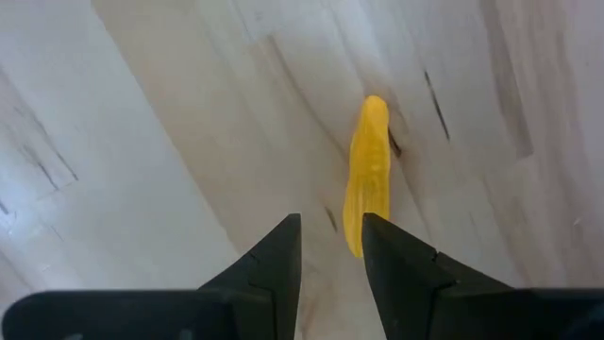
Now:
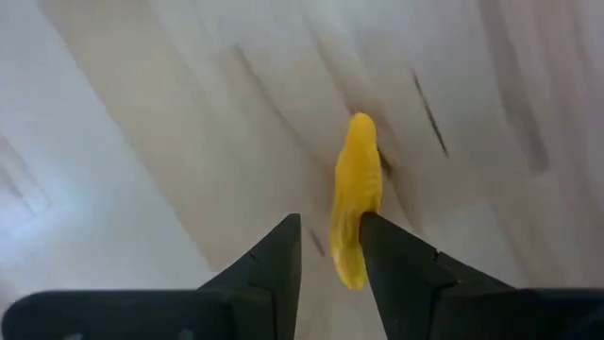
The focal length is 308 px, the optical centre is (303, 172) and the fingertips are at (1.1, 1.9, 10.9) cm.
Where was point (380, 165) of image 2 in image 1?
[390, 147]
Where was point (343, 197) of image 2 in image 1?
[356, 179]
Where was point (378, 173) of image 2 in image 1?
[387, 155]
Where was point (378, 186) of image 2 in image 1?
[386, 169]
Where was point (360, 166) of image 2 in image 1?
[371, 149]
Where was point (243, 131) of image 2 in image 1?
[269, 115]
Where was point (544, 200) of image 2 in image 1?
[527, 183]
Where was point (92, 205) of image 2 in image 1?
[120, 183]
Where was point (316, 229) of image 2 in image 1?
[331, 206]
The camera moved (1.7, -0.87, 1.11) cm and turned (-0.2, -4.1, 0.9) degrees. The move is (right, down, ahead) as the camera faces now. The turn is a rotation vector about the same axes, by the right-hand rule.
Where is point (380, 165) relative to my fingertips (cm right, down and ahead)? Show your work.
Match in image 1: (390, 147)
Lens distortion: small
Without the rotation = (390, 147) rotated by (0.2, 4.1, -0.9) degrees = (414, 144)
Disparity in x = 414 - 380 = 34 px
Pixels from centre = 414 - 303 = 111 px
Depth = (focal length * move right - pixels from centre * move ahead) / disparity = (308 * 1.7 - 111 * 1.11) / 34 = (523.6 - 123.21) / 34 = 400.39 / 34 = 11.8 cm
Right of the camera = (x - centre x) * depth / focal length = (380 - 303) * 11.8 / 308 = 3.0 cm
Down from the camera = (y - centre y) * depth / focal length = (165 - 172) * 11.8 / 308 = -0.3 cm
From the fingertips = (right, down, depth) - fingertips = (3.0, -0.3, 11.8) - (1.1, 1.9, 10.9) = (1.9, -2.2, 0.9) cm
Between the fingers? no
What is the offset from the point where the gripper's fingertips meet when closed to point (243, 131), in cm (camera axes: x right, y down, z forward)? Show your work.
Match in image 1: (269, 115)
Lens distortion: small
Without the rotation = (269, 115) rotated by (0.2, 4.1, -0.9) degrees = (290, 115)
Disparity in x = 290 - 243 = 47 px
Pixels from centre = 290 - 303 = -13 px
Depth = (focal length * move right - pixels from centre * move ahead) / disparity = (308 * 1.7 - (-13) * 1.11) / 47 = (523.6 - (-14.43)) / 47 = 538.03 / 47 = 11.4 cm
Right of the camera = (x - centre x) * depth / focal length = (243 - 303) * 11.4 / 308 = -2.2 cm
Down from the camera = (y - centre y) * depth / focal length = (131 - 172) * 11.4 / 308 = -1.5 cm
From the fingertips = (right, down, depth) - fingertips = (-2.2, -1.5, 11.4) - (1.1, 1.9, 10.9) = (-3.3, -3.4, 0.5) cm
Between the fingers? no
